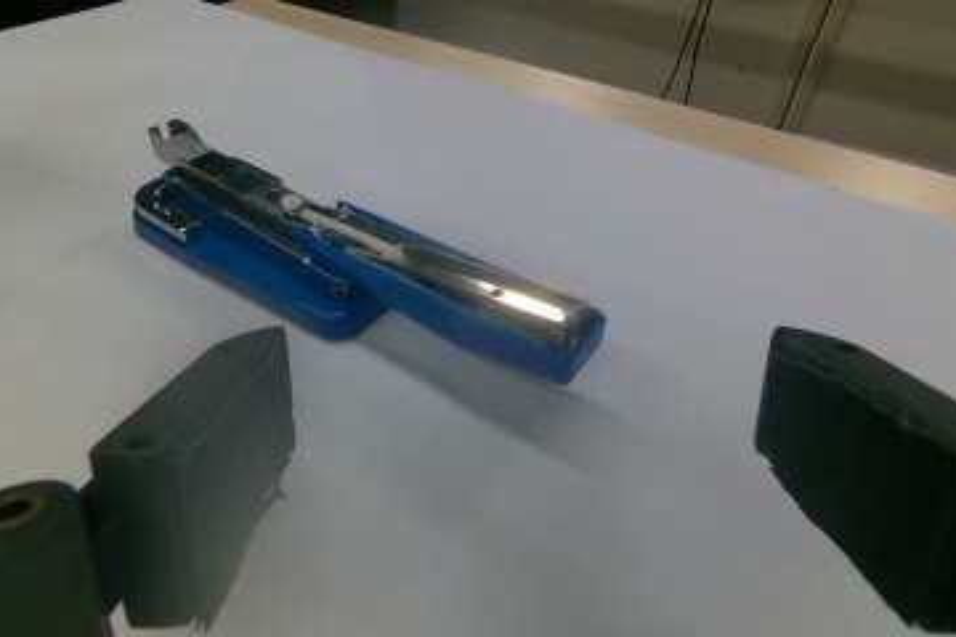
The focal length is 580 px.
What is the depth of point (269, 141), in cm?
32.4
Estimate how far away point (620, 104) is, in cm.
41.8
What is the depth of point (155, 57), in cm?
42.1
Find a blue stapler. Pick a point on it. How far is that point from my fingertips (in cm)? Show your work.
Where the fingertips would meet: pixel (517, 351), depth ~ 11.2 cm
Blue stapler: pixel (325, 264), depth ~ 20.7 cm
Ahead = object depth - fingertip depth = 20.7 - 11.2 = 9.5 cm
Right of the fingertips ~ -6.1 cm
Down from the fingertips ~ -2.6 cm
Total distance = sqrt(ahead**2 + right**2 + down**2) = sqrt(9.5**2 + (-6.1)**2 + (-2.6)**2) = 11.6 cm
